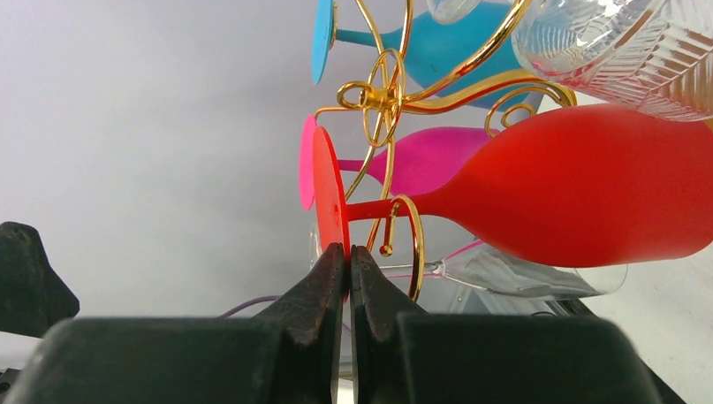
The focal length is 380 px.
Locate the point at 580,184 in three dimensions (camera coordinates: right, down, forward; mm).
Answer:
(90, -7, 152)

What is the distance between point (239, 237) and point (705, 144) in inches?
20.38

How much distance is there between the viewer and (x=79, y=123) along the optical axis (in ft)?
1.460

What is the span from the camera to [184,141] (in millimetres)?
480

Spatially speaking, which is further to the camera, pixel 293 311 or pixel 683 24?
pixel 683 24

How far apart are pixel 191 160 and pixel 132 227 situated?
13.0 cm

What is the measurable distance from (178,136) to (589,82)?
0.456m

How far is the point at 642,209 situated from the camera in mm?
154

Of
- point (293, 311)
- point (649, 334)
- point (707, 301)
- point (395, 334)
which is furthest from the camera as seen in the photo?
point (649, 334)

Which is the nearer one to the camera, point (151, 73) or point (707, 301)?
point (707, 301)

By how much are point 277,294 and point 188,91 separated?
1.111 ft

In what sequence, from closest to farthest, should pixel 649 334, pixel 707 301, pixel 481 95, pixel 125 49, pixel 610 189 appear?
pixel 610 189 → pixel 481 95 → pixel 707 301 → pixel 649 334 → pixel 125 49

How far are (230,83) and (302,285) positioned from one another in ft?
1.372

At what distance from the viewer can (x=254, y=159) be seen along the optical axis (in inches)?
20.04

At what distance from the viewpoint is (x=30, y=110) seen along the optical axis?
0.428 m

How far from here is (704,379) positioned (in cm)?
33.1

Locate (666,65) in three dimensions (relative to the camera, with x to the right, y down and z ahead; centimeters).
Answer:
(10.5, -4.6, 12.9)

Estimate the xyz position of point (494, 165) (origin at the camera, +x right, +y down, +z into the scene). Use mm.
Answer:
(58, -15, 160)

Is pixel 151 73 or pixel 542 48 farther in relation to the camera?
pixel 151 73

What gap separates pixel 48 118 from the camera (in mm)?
436

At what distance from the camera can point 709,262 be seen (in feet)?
1.091

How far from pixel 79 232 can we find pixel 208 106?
25.0 centimetres

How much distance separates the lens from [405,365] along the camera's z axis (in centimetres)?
3.2
